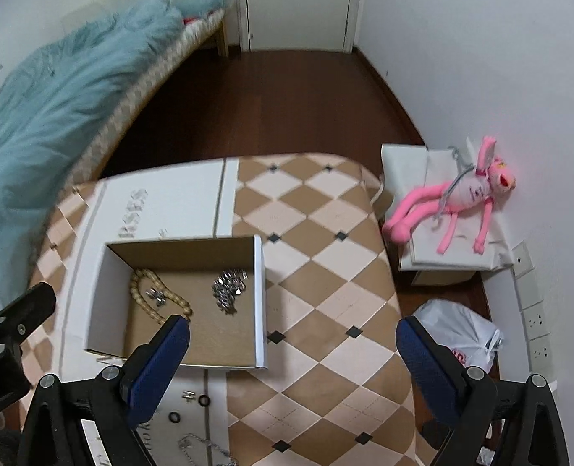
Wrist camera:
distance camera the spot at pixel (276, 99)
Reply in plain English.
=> Depth: 131.5cm.
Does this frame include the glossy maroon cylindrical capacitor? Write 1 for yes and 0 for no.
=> 0
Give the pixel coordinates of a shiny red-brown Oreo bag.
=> The camera can't see the shiny red-brown Oreo bag from here.
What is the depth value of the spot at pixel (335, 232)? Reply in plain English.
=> Looks like 32.5cm.
